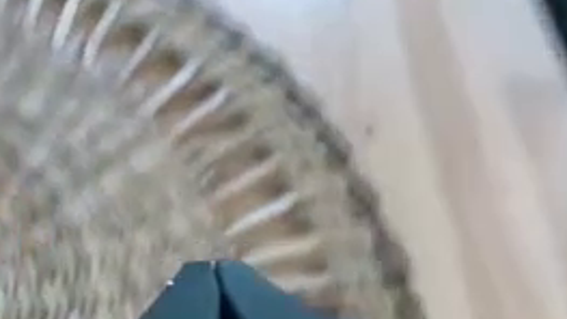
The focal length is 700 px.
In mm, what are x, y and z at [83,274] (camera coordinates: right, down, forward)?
(-64, 37, 214)

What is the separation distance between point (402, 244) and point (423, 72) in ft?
0.34

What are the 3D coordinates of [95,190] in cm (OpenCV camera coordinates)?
(-6.5, 1.1, 23.5)

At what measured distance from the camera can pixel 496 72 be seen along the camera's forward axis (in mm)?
367

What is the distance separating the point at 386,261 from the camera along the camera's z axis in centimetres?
26.4

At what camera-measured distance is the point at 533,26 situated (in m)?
0.41

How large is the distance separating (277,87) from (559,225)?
0.13 m

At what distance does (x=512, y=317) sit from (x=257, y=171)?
0.11m

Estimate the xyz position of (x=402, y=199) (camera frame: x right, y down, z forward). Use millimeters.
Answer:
(45, 16, 291)

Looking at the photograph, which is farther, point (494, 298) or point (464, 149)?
point (464, 149)

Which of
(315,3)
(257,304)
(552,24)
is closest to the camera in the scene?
(257,304)

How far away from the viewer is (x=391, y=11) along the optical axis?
1.199 ft

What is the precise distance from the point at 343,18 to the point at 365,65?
31mm

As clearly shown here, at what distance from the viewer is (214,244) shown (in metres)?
0.24

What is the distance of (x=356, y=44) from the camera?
1.114ft

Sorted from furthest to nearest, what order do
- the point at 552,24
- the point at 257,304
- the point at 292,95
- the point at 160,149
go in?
the point at 552,24 > the point at 292,95 > the point at 160,149 > the point at 257,304

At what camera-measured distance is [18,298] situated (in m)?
0.20

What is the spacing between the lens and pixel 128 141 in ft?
0.83

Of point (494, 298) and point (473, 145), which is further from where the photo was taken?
point (473, 145)

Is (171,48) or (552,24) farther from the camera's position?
(552,24)

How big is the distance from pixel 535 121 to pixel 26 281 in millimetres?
250

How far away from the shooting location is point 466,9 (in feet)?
1.28

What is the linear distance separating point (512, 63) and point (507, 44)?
15mm
